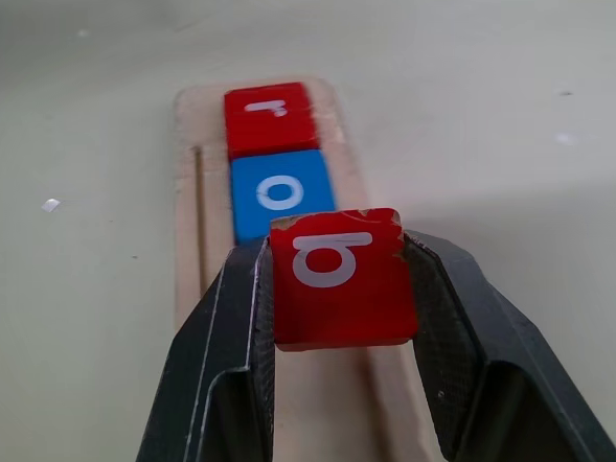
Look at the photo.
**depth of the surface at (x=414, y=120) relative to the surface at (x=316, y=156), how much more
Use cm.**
2.2 cm

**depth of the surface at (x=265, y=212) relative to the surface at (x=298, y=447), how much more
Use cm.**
2.8 cm

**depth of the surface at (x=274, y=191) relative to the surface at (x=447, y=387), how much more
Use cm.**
6.1 cm

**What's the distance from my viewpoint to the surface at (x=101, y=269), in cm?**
12.8 cm

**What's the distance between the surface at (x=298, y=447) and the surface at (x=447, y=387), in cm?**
4.7 cm

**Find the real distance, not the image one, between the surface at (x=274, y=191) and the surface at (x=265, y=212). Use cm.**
0.8 cm

